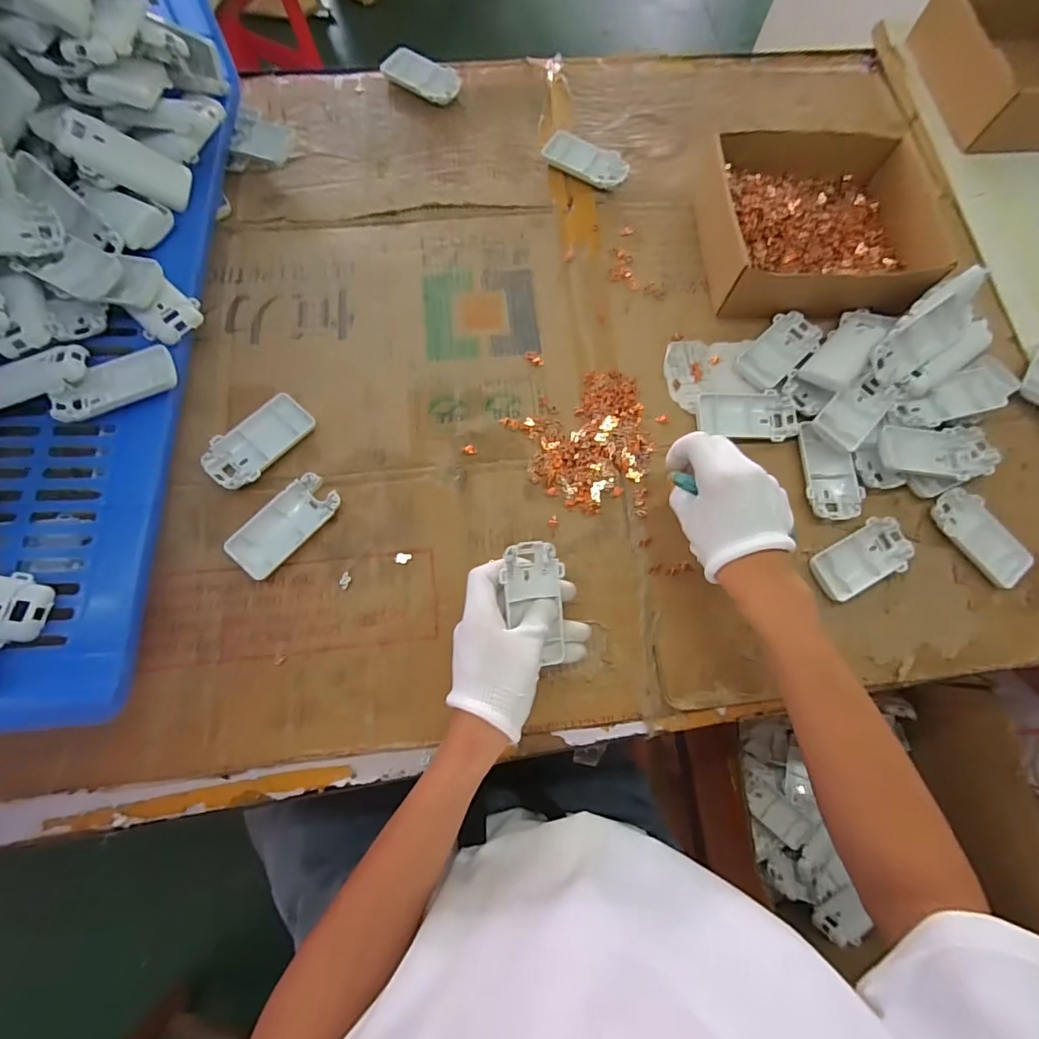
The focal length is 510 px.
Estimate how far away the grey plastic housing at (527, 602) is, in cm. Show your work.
Opposite edges: (541, 541), (543, 668)
Actual size ≈ 10.0 cm
Apparent size = sqrt((543 - 541)^2 + (668 - 541)^2) = 127 px
Depth = focal length * actual size / apparent size = 510 * 10.0 / 127 = 40.2 cm
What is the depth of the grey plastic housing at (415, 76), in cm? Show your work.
Opposite edges: (386, 57), (458, 94)
Actual size ≈ 9.7 cm
Apparent size = sqrt((458 - 386)^2 + (94 - 57)^2) = 81 px
Depth = focal length * actual size / apparent size = 510 * 9.7 / 81 = 61.1 cm
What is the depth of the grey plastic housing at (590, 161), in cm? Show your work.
Opposite edges: (547, 140), (627, 178)
Actual size ≈ 10.1 cm
Apparent size = sqrt((627 - 547)^2 + (178 - 140)^2) = 89 px
Depth = focal length * actual size / apparent size = 510 * 10.1 / 89 = 57.9 cm
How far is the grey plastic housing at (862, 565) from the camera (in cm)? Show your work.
Opposite edges: (820, 588), (904, 533)
Actual size ≈ 9.1 cm
Apparent size = sqrt((904 - 820)^2 + (588 - 533)^2) = 100 px
Depth = focal length * actual size / apparent size = 510 * 9.1 / 100 = 46.4 cm
